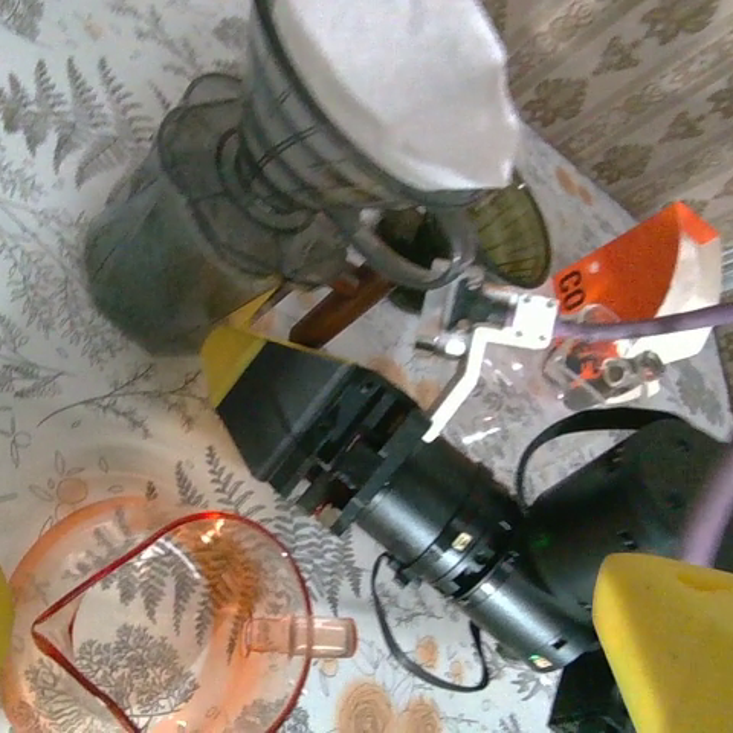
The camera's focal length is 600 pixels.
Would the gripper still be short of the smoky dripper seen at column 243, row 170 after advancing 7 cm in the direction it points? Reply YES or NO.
YES
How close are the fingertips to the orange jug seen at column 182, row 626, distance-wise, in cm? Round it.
20 cm
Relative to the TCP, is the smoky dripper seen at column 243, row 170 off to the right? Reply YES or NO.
NO
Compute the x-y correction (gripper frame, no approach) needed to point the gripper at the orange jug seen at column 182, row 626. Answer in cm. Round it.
left by 5 cm; down by 15 cm
